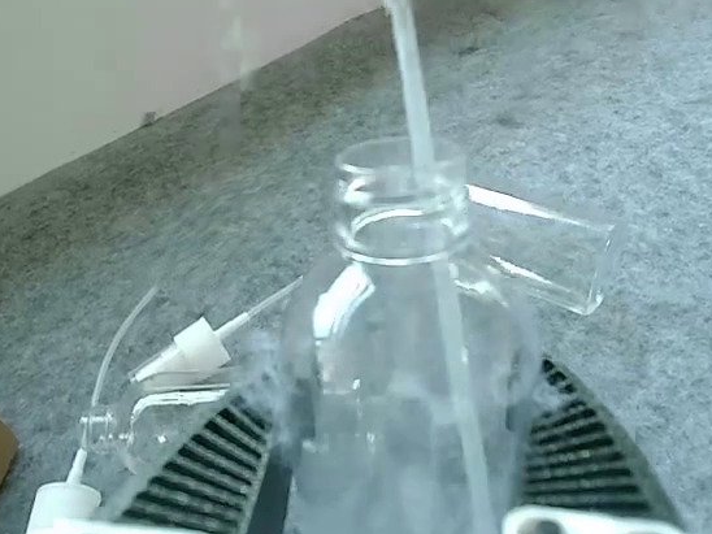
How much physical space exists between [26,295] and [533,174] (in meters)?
0.30

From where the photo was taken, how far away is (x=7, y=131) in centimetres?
39.6

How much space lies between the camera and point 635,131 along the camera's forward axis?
1.206 feet

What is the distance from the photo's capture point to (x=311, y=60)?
517 millimetres

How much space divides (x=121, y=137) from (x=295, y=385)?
0.40 metres

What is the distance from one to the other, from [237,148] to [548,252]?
0.774 ft

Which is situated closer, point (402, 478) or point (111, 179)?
point (402, 478)

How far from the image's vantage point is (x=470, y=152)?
378 millimetres

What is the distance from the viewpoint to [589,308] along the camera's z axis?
270mm

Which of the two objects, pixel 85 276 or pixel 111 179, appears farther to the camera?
pixel 111 179

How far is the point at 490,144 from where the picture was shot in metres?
0.38

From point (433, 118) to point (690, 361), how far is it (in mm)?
239

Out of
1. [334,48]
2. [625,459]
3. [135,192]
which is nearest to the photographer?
[625,459]

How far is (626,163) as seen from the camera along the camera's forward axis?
1.135ft

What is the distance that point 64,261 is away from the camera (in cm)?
35.7

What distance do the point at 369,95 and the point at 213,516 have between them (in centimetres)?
40.6

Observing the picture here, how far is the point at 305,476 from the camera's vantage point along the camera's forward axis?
108 millimetres

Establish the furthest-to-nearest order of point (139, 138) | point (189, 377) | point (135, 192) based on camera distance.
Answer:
point (139, 138) > point (135, 192) > point (189, 377)

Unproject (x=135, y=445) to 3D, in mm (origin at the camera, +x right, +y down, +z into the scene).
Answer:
(-95, 77, 251)

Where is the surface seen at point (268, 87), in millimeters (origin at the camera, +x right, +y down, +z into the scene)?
(-73, -150, 491)

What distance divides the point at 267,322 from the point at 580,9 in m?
0.41

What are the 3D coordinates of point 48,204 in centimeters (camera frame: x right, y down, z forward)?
(-21.5, -4.4, 40.9)

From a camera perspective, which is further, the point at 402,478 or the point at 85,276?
the point at 85,276
